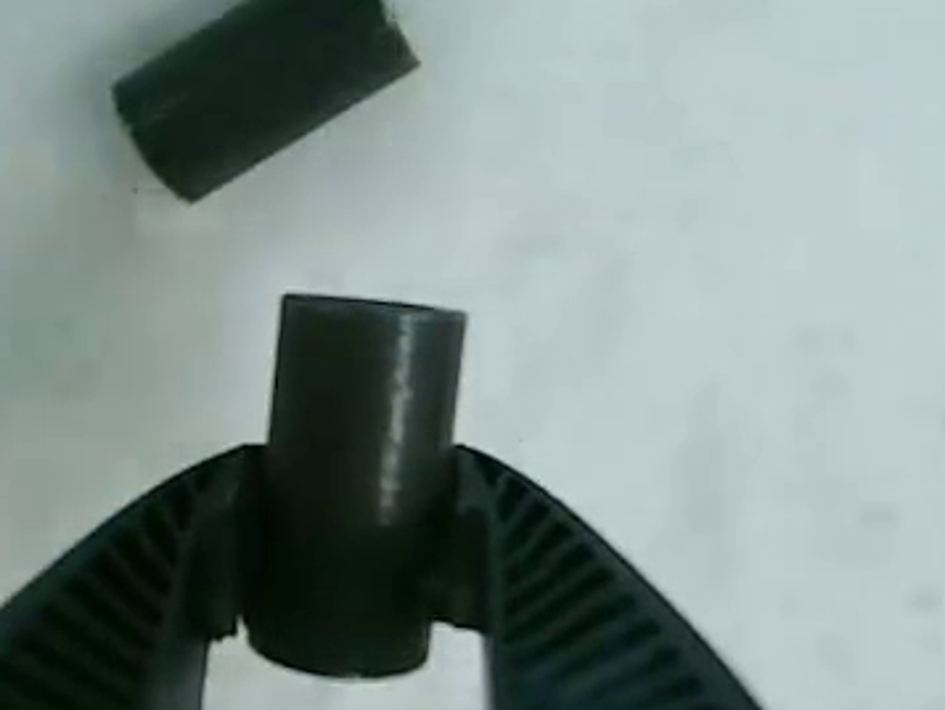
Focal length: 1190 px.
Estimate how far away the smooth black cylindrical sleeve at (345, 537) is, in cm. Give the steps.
Actual span ≈ 3.8 cm
Opposite edges: (325, 675), (380, 302)
Span in pixels = √((380 - 325)² + (675 - 302)²) = 377 px
Depth = focal length · actual span / span in pixels = 1190 · 3.8 / 377 = 12.0 cm
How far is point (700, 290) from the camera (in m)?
0.155
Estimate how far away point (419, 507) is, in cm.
12.0
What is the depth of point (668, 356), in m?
0.157
